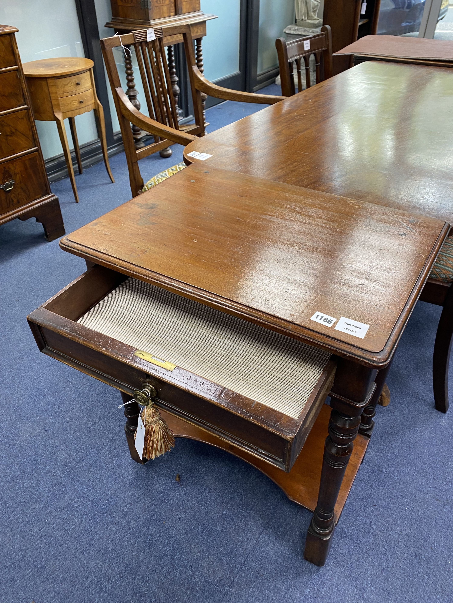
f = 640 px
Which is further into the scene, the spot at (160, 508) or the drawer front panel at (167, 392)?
spot at (160, 508)
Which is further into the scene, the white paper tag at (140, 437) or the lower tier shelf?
lower tier shelf
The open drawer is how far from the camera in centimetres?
104.2
